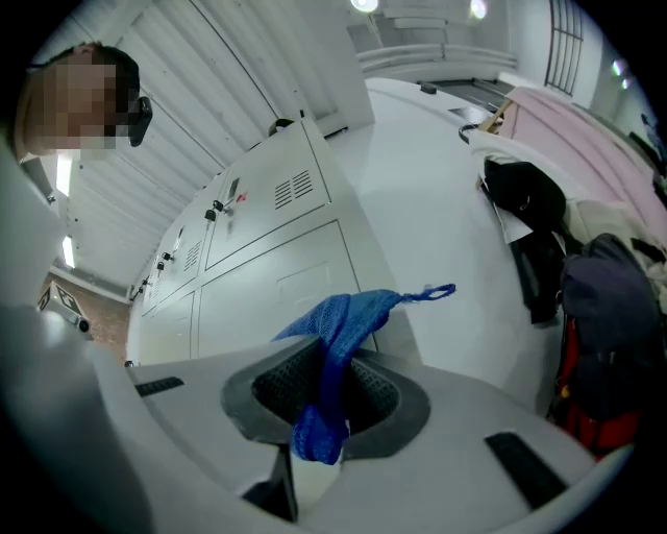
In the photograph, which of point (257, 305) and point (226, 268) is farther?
point (226, 268)

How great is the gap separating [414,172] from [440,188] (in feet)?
0.563

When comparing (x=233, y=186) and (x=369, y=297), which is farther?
(x=233, y=186)

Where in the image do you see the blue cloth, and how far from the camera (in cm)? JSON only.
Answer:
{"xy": [339, 334], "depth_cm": 9.2}

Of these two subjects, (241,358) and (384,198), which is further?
(384,198)

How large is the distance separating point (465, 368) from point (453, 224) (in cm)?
55.1

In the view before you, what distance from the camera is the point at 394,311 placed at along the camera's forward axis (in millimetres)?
119

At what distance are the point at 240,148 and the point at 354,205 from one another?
1.673 m

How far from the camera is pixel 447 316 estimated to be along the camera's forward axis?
1.518 feet

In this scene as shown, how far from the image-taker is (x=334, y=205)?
0.186m

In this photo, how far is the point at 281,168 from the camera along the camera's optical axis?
280mm

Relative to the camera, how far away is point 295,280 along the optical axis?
0.165m

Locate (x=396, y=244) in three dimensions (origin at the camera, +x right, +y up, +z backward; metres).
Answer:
(0.264, 0.079, -0.630)

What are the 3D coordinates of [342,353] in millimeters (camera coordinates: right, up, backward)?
(5, -53, -86)

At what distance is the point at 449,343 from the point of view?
16.85 inches

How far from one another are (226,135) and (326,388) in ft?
5.893

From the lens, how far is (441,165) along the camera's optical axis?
674 millimetres

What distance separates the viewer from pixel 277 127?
407 mm
